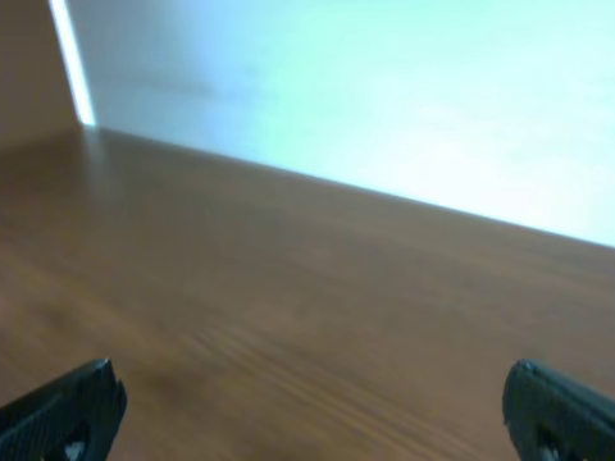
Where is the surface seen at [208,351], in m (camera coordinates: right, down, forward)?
(-0.091, 0.111, 0.382)

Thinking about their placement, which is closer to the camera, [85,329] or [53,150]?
[85,329]

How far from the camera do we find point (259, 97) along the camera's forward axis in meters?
0.746

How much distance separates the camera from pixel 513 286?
0.462 meters

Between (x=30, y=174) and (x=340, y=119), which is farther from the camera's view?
(x=30, y=174)

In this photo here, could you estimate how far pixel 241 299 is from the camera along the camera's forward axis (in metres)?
0.451

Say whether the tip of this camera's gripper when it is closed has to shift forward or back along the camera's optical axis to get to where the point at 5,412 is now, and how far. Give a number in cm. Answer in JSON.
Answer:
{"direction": "back", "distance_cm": 2.8}

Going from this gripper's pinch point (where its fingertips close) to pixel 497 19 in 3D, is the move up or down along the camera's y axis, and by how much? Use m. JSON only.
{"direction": "up", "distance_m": 0.296}

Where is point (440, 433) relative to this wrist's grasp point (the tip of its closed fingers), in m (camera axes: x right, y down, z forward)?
(0.097, 0.115, 0.209)

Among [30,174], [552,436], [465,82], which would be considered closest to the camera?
[552,436]

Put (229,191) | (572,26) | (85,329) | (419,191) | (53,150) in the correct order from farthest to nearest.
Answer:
(53,150) > (229,191) > (419,191) > (572,26) > (85,329)

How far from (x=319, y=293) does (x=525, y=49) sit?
0.392 m

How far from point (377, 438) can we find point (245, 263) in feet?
0.890

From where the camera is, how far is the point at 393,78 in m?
0.606

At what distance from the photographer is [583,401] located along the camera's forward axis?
0.229 feet

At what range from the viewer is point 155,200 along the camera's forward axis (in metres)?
0.684

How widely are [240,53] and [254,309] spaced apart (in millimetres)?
496

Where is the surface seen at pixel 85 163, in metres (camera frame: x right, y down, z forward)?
(-0.455, -0.138, 0.852)

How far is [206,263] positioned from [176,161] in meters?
0.411

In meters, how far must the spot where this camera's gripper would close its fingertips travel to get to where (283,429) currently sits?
0.244

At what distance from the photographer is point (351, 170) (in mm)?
706

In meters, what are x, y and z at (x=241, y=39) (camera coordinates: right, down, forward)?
(-0.114, -0.331, 0.717)

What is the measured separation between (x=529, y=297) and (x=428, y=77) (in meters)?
0.325

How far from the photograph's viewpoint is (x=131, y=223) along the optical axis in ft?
2.014

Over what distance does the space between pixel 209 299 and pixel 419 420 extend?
246mm

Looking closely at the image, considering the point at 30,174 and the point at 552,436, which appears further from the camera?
the point at 30,174

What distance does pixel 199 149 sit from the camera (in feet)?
2.893
